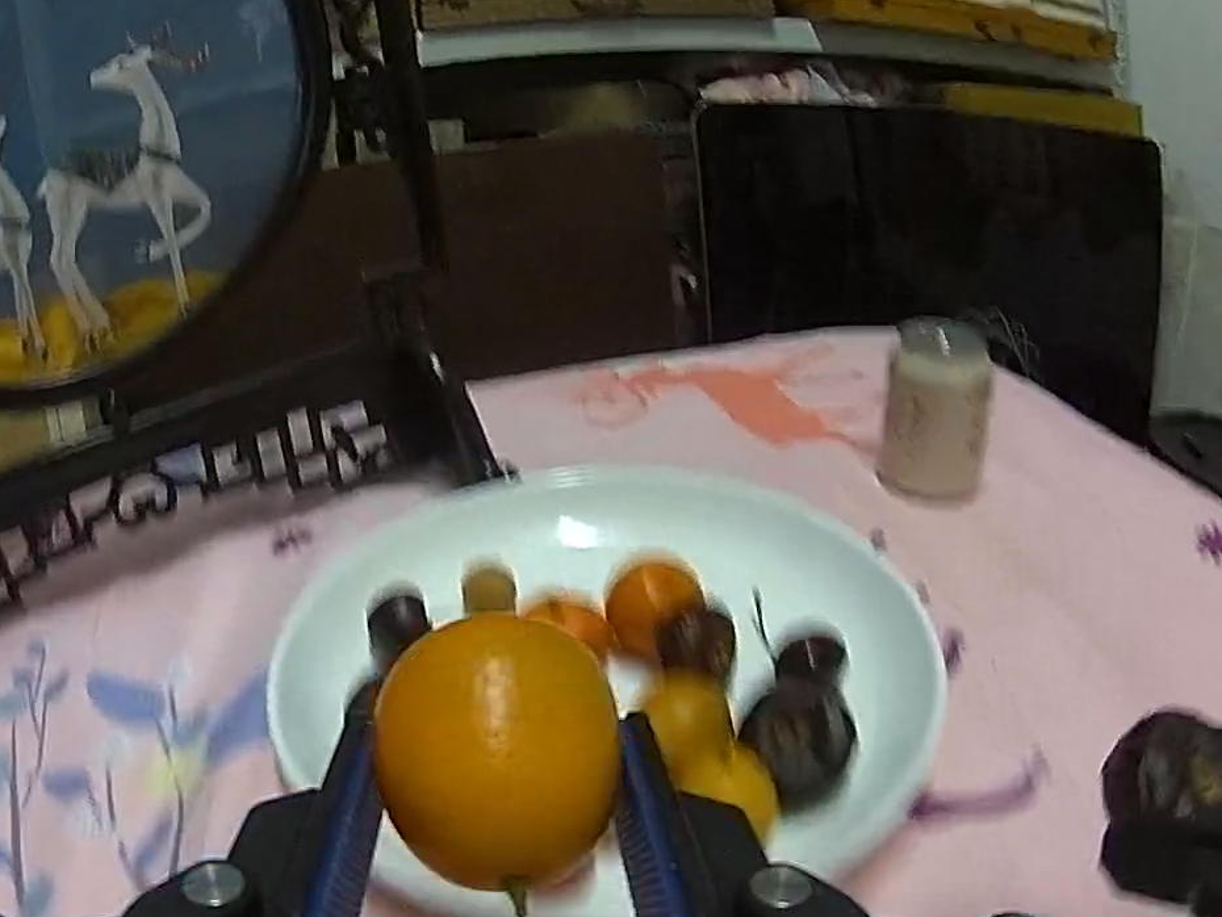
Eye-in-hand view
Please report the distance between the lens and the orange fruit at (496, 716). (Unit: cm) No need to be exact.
Depth: 10 cm.
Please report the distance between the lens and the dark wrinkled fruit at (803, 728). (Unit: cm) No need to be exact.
Depth: 24 cm.
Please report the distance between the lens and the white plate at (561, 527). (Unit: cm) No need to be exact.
Depth: 39 cm.
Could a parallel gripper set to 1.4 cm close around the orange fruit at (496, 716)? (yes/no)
No
